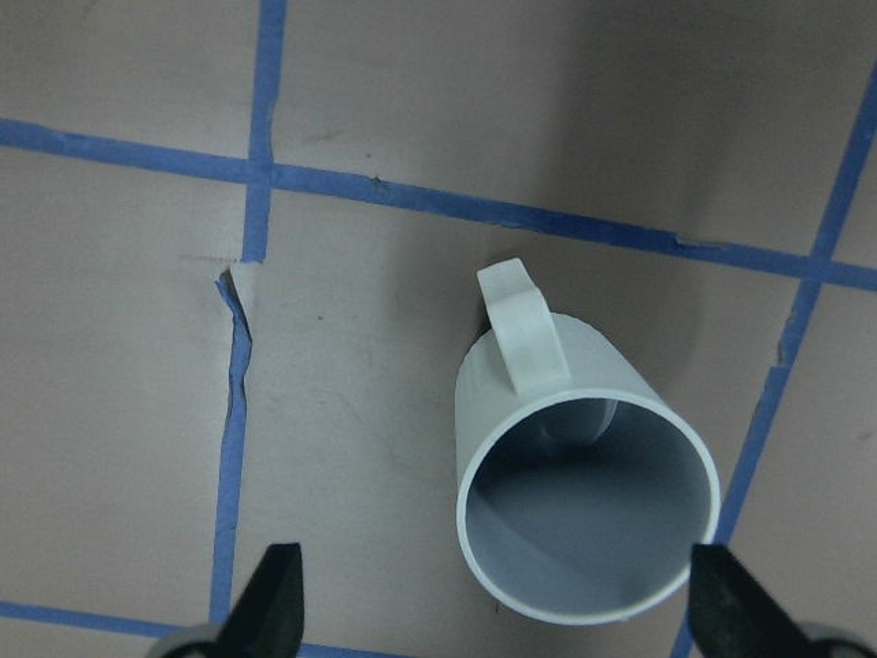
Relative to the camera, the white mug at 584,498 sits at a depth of 0.27m.
